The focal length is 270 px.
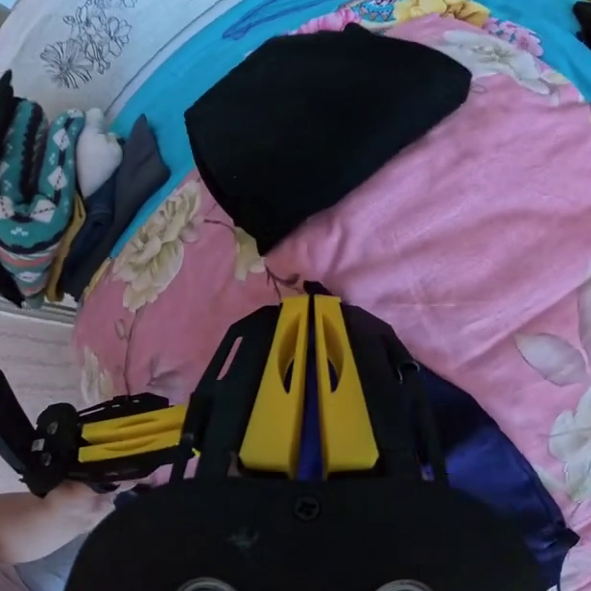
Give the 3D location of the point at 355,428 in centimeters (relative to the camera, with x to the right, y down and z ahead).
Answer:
(1.6, 3.5, 6.5)

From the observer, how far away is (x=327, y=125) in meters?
0.26

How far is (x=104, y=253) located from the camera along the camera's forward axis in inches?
23.07

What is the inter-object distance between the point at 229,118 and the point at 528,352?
45.2 centimetres

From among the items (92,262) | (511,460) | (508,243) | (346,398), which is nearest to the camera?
(346,398)

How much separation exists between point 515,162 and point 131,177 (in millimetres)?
715

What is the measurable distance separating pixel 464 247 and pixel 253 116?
30.6 cm

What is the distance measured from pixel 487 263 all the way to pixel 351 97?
0.729ft

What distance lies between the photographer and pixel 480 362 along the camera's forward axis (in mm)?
180

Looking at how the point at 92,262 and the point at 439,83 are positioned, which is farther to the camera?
the point at 92,262

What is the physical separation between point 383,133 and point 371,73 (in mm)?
86

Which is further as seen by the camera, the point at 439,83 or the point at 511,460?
the point at 439,83

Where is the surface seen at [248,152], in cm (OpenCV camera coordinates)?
(-5.9, -17.3, 29.9)

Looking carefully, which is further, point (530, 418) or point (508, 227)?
point (508, 227)

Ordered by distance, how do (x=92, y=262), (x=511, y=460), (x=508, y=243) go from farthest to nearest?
(x=92, y=262) → (x=508, y=243) → (x=511, y=460)

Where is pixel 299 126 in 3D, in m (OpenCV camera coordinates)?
(0.003, -0.192, 0.272)

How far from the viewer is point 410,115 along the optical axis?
22.2 centimetres

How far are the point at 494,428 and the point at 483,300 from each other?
104 millimetres

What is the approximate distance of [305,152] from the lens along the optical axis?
261 mm

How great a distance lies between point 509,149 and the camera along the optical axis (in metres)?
0.19

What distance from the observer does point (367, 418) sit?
0.07 metres

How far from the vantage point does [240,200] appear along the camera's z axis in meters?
0.29

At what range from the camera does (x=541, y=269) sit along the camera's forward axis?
16.2 centimetres
